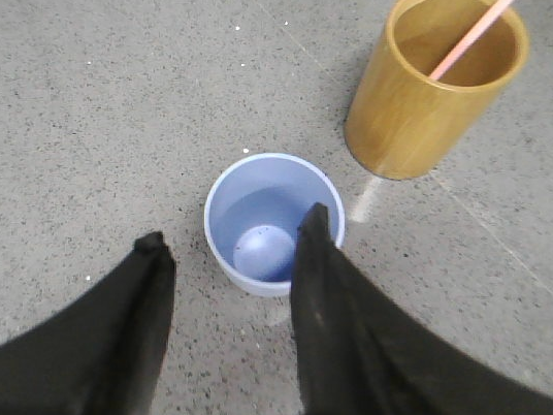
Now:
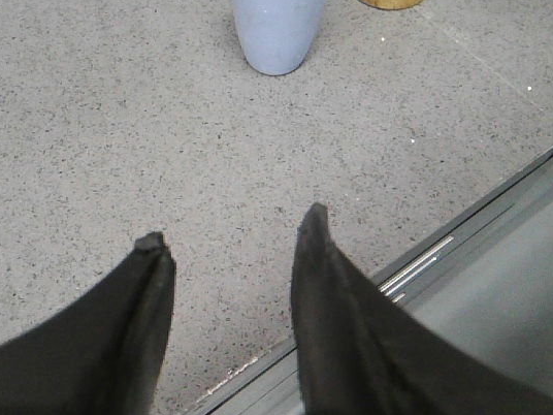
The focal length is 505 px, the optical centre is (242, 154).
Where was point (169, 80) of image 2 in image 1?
hidden
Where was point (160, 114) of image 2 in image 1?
hidden
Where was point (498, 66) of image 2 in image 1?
[534, 262]
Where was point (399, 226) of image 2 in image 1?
out of view
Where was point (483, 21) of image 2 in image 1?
[512, 190]
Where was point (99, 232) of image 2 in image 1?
out of view
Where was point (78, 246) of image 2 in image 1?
out of view
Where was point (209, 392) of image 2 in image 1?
out of view
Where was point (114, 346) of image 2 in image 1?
on the gripper
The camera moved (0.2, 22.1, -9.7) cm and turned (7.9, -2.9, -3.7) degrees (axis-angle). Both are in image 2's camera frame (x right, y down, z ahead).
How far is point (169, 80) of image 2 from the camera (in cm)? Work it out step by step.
Same point in image 1: hidden, so can't triangulate
Estimated depth ≈ 44.9 cm
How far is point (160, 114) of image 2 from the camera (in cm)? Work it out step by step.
Same point in image 1: hidden, so can't triangulate
Estimated depth ≈ 42.9 cm
